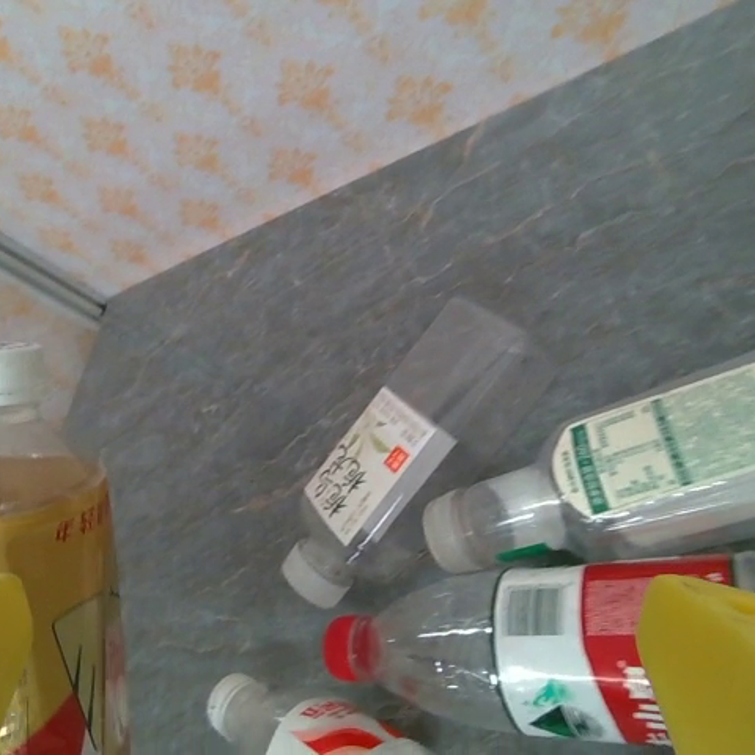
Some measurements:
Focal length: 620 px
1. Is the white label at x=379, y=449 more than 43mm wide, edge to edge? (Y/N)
Y
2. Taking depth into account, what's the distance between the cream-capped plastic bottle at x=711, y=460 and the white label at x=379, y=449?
about 165mm
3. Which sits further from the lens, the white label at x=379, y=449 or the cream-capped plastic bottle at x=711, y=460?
the white label
